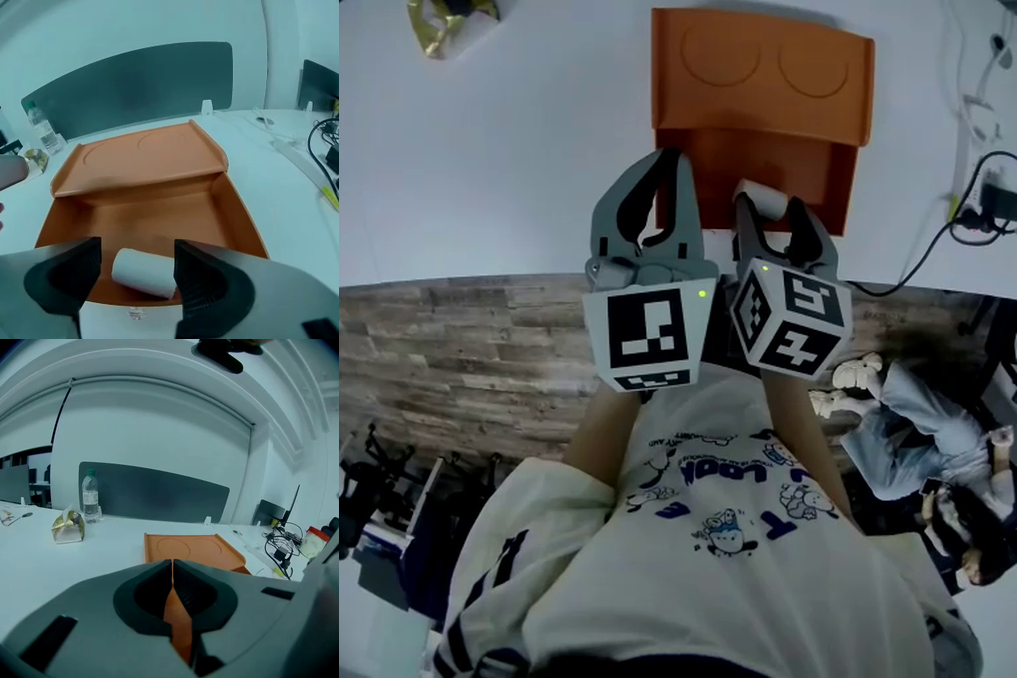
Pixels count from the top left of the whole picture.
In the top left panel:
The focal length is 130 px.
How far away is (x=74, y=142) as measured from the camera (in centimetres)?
46.5

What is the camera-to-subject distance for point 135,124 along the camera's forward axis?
0.50 meters

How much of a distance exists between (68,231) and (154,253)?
0.14 metres

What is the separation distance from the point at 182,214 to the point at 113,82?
0.45 metres

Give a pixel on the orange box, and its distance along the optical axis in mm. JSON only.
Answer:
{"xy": [142, 206], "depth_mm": 202}

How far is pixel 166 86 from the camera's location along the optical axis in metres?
0.42

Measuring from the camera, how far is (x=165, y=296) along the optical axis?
0.10m

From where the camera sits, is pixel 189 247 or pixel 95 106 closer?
pixel 189 247

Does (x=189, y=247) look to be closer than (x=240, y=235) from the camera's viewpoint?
Yes

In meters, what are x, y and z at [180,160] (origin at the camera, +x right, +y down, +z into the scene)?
(0.016, -0.012, 0.186)

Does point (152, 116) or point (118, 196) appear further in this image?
point (152, 116)

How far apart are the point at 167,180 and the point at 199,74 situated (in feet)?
1.43

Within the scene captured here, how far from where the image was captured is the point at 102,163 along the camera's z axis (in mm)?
196

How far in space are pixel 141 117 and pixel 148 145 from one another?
0.31 m

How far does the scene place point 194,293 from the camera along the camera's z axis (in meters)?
0.07

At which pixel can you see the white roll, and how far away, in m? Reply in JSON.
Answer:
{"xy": [147, 272], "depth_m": 0.101}

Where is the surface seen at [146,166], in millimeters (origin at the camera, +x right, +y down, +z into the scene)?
(-31, -5, 183)

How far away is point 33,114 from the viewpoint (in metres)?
0.30

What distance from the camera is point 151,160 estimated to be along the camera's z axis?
192 millimetres
